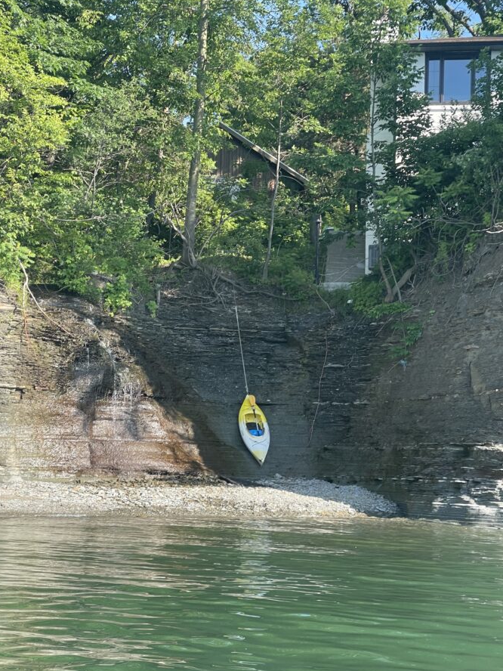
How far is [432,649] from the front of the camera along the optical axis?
6.40 metres

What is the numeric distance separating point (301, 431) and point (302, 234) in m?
9.66

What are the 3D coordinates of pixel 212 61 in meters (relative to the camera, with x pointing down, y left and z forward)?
(-9.33, 1.33, 27.15)

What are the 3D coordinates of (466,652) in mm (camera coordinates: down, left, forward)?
(2499, -1694, 6349)

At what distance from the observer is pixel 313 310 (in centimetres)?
2568

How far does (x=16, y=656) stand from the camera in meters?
5.72

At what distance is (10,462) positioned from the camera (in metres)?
20.2

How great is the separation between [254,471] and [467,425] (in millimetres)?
6212

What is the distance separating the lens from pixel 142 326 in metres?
24.3

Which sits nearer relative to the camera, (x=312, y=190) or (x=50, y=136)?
(x=50, y=136)

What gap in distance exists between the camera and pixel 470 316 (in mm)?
20994

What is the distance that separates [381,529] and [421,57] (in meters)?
18.4

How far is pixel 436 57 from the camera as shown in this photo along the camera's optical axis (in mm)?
28543

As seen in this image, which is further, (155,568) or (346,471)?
(346,471)

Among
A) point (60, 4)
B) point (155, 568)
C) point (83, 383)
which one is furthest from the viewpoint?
point (60, 4)

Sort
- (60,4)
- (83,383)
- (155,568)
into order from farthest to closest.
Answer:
(60,4) → (83,383) → (155,568)

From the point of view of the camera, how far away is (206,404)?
77.1 feet

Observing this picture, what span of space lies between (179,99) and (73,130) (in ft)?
13.6

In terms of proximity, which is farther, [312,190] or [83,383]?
[312,190]

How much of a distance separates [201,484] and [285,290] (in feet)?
25.7

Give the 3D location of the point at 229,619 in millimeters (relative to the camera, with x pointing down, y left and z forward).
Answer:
(2584, 196, 7292)

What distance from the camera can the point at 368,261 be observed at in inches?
1070

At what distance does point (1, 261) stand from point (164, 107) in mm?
8980
